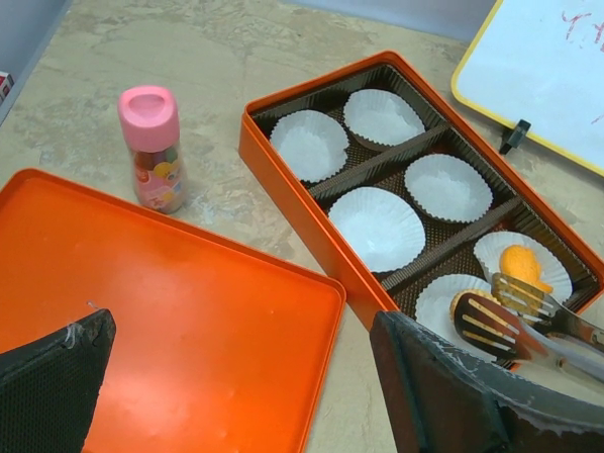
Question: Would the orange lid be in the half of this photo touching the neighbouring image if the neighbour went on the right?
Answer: no

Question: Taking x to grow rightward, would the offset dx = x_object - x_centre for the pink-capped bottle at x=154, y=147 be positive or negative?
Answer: negative

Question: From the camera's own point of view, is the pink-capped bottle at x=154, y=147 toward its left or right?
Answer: left

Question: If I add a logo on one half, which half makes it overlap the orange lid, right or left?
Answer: left

